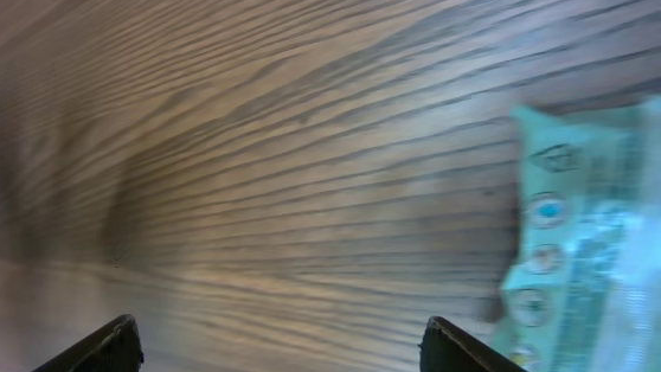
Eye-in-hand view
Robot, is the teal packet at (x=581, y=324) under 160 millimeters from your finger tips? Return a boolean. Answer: true
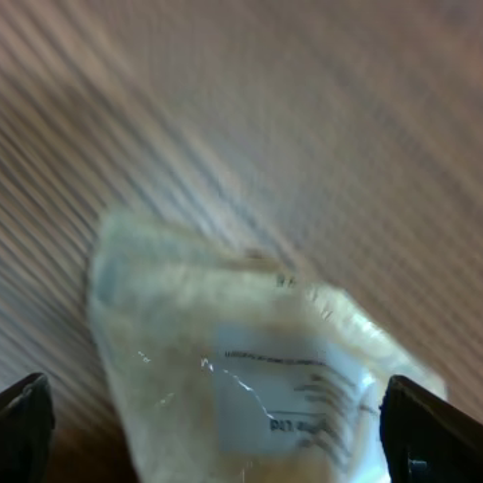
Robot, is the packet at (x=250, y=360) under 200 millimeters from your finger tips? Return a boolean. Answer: true
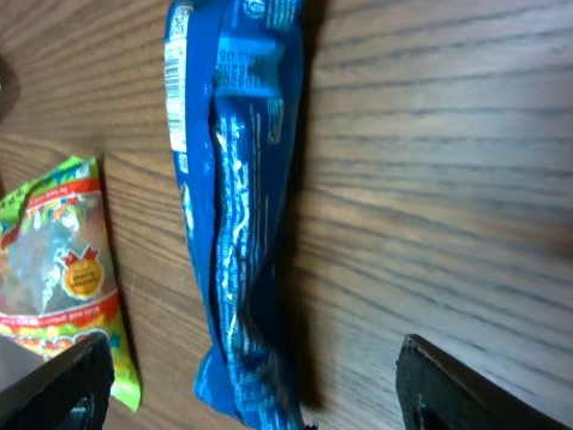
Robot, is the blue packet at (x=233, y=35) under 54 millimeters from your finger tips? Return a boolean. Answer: false
